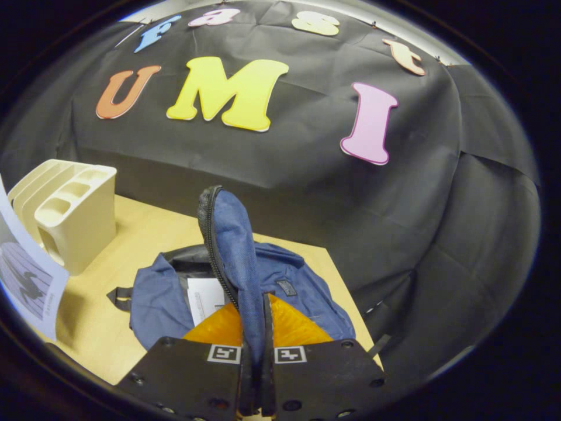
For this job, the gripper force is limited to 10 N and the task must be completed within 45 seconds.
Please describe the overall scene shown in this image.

A wide-angle view shows a black gripper with orange fingers grasping the fabric of an open blue bag on a pale wooden table. A cream organiser with compartments stands to the left, beside a curved printed sheet at the edge of the view. Behind the table, a black cloth backdrop displays colourful letters, including a large U, M and I.

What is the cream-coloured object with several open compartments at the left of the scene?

It appears to be a desk organiser.

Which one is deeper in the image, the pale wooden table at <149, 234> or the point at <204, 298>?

the pale wooden table

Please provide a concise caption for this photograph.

A gripper holds part of an open blue bag on a pale wooden table in front of a black backdrop with colourful letters.

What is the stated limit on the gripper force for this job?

The gripper force is limited to 10 N.

